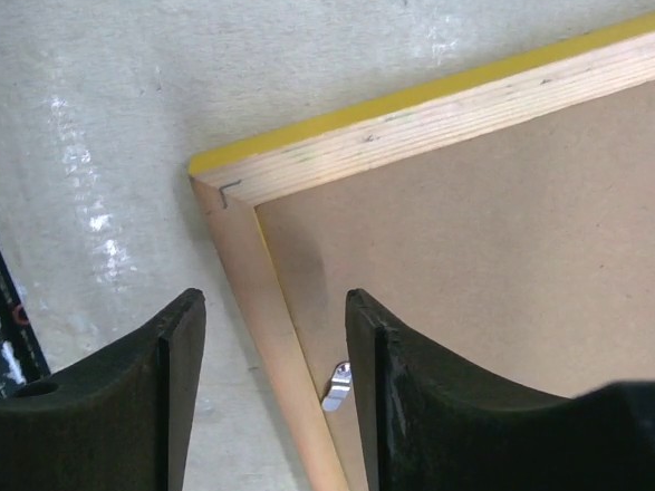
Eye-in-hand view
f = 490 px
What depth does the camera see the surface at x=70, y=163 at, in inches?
Around 5.7 inches.
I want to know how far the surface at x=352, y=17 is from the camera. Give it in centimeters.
The surface at x=352, y=17 sits about 14.4 centimeters away.
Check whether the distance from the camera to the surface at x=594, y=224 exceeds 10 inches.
no
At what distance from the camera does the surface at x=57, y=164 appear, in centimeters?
Maybe 14.4 centimeters.
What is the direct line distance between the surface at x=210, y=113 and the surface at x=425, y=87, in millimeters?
Around 67 millimeters, point to point.
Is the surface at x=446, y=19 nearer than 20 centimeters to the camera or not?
yes
